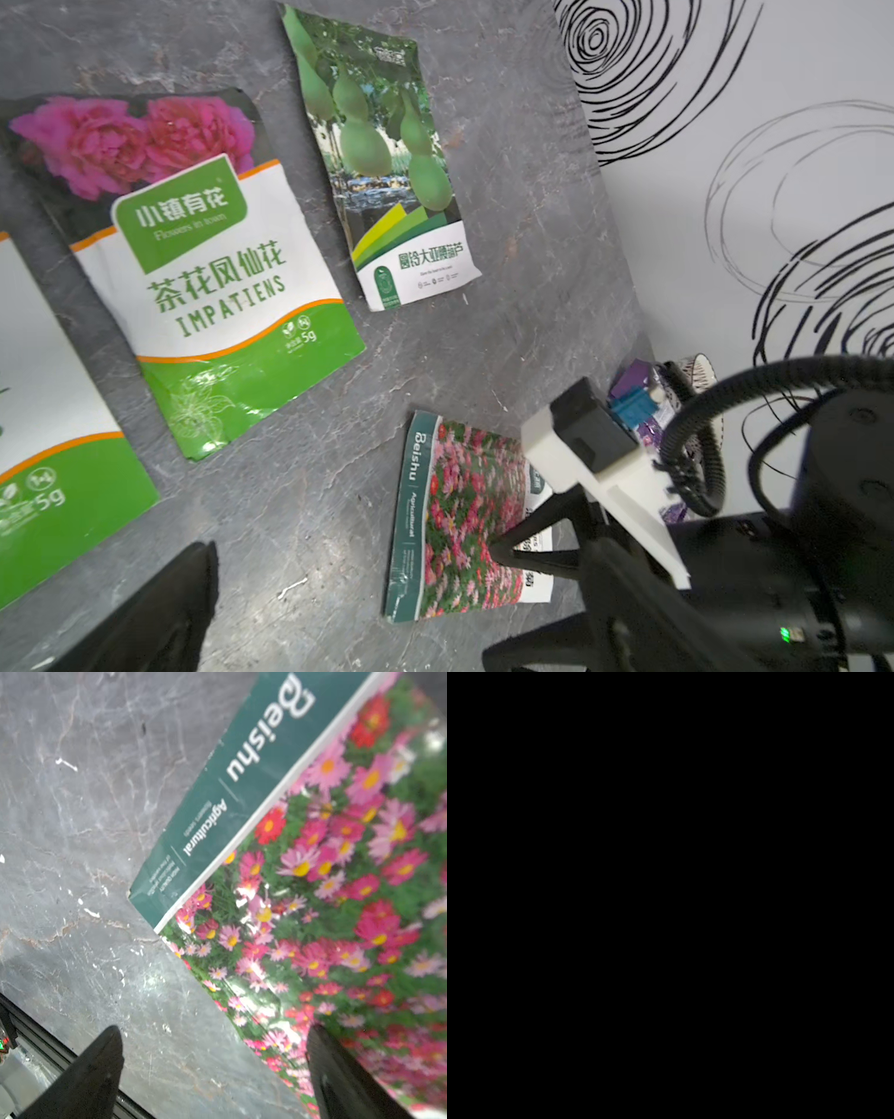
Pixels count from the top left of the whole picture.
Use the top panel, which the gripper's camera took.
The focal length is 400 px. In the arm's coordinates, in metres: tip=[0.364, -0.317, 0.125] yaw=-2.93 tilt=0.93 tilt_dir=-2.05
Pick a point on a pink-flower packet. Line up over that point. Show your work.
Pink-flower packet: at (213, 257)
Going straight down, the gripper lands at: (230, 486)
Error right in the image ≈ -0.017 m
Error up in the image ≈ 0.097 m
Image right, in the arm's axes = (cos(yaw), sin(yaw)) = (cos(-2.93), sin(-2.93)) = (-0.978, -0.210)
Image up, in the arm's axes = (-sin(yaw), cos(yaw)) = (0.210, -0.978)
Move = error right · image right + error up · image up = -0.017 · (-0.978, -0.210) + 0.097 · (0.210, -0.978) = (0.037, -0.091) m
Target = tip + move = (0.364, -0.317) + (0.037, -0.091) = (0.401, -0.408) m
Length of the move = √(0.037² + (-0.091)²) = 0.098 m
Lined up before moving (within 0.02 m)? 0.098 ≥ 0.02, so no
